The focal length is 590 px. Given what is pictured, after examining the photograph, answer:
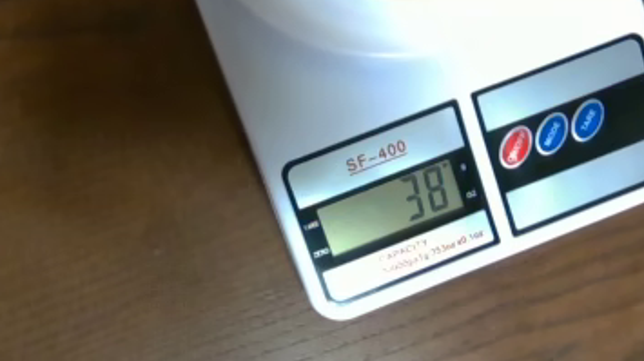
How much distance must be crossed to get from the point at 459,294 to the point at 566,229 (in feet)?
0.152

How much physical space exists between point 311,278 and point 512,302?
8.6 centimetres

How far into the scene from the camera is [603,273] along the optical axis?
24.6 cm

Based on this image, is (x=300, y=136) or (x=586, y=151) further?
(x=586, y=151)

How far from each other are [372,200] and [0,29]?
0.504 feet

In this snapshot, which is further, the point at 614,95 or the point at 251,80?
the point at 614,95

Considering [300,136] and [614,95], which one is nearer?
[300,136]

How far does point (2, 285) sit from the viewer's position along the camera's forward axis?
8.31 inches

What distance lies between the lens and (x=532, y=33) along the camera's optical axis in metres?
0.222

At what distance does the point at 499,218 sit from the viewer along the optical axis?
22.3cm

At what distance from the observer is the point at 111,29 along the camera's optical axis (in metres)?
0.223

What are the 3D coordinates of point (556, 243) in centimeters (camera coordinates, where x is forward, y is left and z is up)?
(24.4, -9.3, -2.6)

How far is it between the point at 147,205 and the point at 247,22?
0.077 meters

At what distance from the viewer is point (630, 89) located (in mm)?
229

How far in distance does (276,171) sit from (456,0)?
83 mm

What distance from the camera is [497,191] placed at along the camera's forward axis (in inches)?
8.76

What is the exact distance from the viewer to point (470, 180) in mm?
220

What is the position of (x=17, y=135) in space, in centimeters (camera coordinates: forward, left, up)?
(21.5, 11.6, 1.7)

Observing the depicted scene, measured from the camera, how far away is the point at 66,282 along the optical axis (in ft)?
0.705

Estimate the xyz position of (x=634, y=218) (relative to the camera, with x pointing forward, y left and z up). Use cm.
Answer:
(24.9, -12.5, -1.6)

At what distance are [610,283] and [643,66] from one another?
0.279 ft
